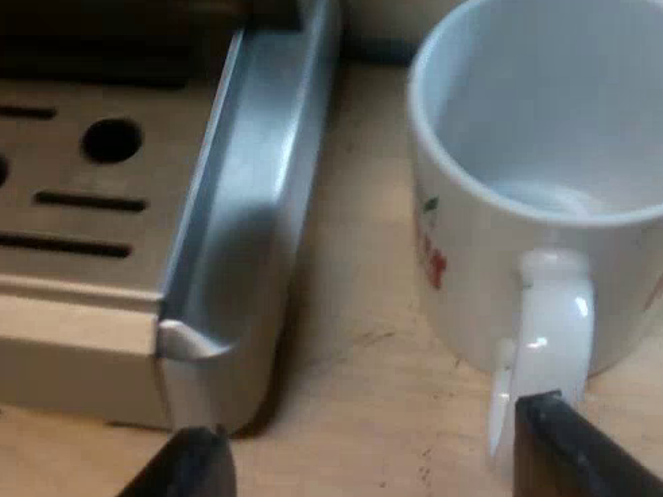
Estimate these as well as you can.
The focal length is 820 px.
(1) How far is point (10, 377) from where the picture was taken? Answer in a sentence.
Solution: I'd estimate 24.5 cm.
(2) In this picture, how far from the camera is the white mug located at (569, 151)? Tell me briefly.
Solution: Maybe 27.3 cm.
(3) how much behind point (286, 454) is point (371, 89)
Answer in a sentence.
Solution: Depth difference is 8.2 cm.
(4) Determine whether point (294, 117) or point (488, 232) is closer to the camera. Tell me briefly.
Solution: Closer: point (488, 232)
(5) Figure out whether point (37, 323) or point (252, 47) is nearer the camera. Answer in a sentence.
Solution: I'd say point (37, 323).
